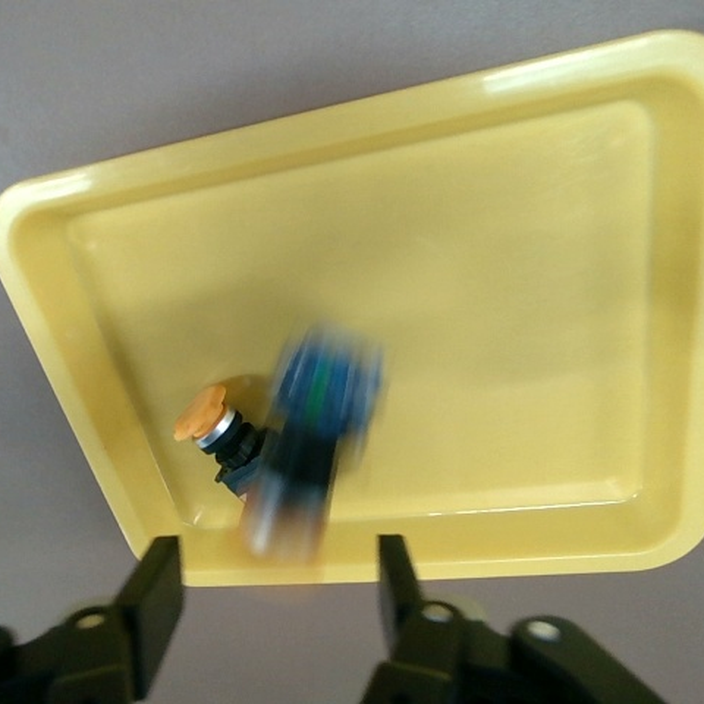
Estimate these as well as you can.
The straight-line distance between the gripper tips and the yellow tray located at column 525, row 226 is 18.6 cm.
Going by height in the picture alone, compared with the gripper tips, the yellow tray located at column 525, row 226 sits higher.
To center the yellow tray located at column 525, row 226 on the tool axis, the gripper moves 10.8 cm right and 10.6 cm up.
